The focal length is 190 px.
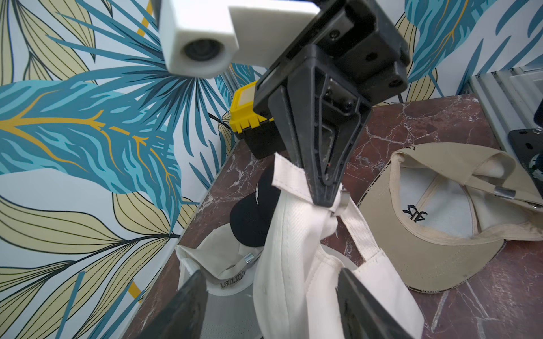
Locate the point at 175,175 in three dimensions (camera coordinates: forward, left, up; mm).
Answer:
(580, 292, -18)

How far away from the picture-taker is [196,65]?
0.349 ft

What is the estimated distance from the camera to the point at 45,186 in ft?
1.17

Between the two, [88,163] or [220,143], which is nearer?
[88,163]

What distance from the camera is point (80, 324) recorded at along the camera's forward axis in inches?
15.47

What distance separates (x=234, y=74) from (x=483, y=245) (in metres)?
0.80

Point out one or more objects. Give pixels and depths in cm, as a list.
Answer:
- buckle (342, 202): 13.5 cm
- strap (293, 179): 11.0 cm

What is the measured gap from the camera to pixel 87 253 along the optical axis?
0.40 m

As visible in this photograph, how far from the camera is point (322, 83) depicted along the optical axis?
0.11 metres

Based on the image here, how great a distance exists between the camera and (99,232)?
16.62 inches

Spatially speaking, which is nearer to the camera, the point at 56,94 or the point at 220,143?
the point at 56,94

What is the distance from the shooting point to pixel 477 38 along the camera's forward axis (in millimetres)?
458

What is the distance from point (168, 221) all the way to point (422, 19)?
833 millimetres

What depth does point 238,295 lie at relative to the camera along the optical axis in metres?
0.36

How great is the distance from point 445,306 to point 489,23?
58.0 cm

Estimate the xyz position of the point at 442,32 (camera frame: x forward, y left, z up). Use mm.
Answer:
(467, -422, 316)

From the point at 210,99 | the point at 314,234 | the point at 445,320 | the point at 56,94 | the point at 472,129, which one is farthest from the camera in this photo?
the point at 210,99

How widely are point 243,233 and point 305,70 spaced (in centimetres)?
38.7
